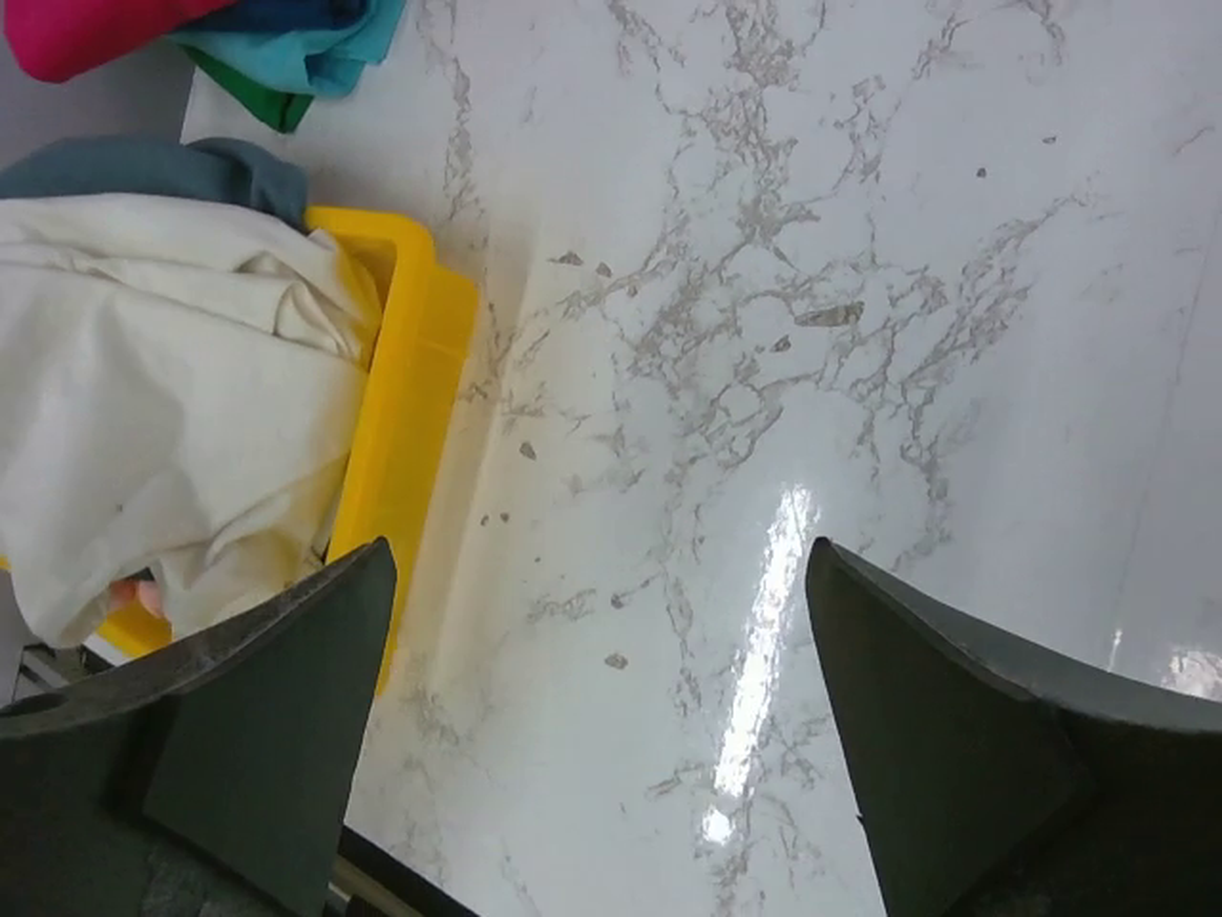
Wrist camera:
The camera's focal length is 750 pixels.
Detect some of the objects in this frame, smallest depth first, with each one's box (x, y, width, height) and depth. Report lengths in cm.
yellow plastic bin: [99, 208, 378, 484], 33.2 cm
white cloth: [0, 195, 380, 451], 34.3 cm
dark teal cloth: [0, 136, 307, 95], 36.0 cm
turquoise cloth: [170, 0, 235, 97], 41.7 cm
green cloth: [183, 48, 130, 86], 44.4 cm

